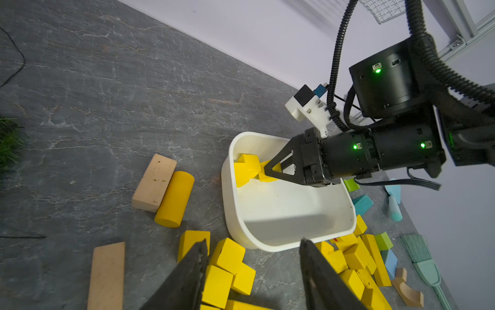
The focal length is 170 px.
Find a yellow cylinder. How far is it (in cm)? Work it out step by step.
Pixel: (175, 198)
Opposite edges: (164, 195), (187, 203)
Apparent size = √((187 - 164)² + (203 - 195)²) = 24 px
Real size ≈ 2.9 cm
Depth = focal length × real size / apparent size = 170 × 2.9 / 24 = 20.5 cm
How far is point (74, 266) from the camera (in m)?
0.17
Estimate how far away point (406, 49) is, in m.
0.16
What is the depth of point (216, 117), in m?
0.35
